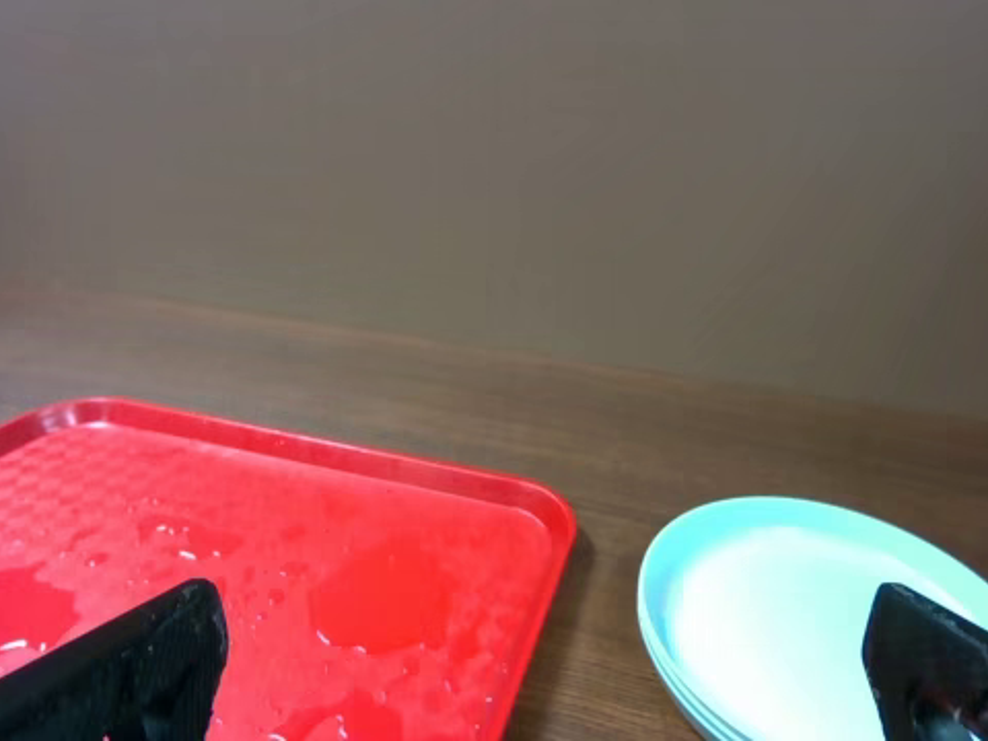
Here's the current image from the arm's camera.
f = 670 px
(1) Can you see if the red tray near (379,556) is left of the fingertips?
Solution: Yes.
(2) How deep is the red tray relative to the fingertips, in the gripper's pointing direction (m)?
Solution: 0.224 m.
(3) How far ahead of the fingertips is the pale mint-white round plate near (768,567), measured along the gripper's pointing direction (m)?
Solution: 0.216 m.
